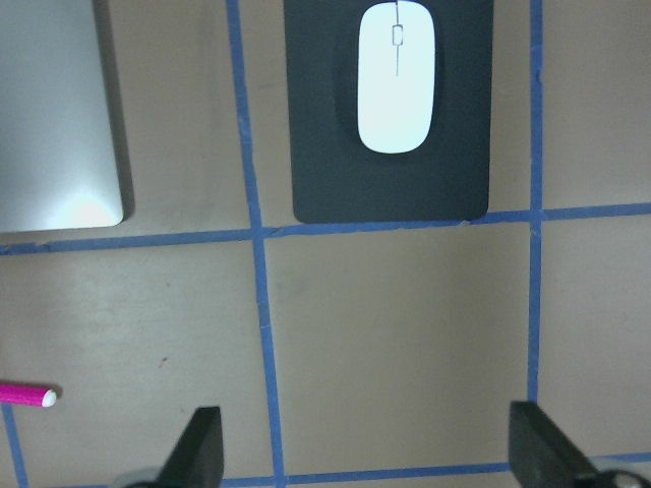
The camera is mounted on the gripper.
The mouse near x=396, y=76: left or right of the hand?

right

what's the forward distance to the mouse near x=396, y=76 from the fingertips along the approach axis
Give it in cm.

22.6

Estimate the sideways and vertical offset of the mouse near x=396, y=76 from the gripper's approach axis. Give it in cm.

right: 4.0 and up: 16.3

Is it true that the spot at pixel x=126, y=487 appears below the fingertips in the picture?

yes

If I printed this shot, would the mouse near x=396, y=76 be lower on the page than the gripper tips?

no

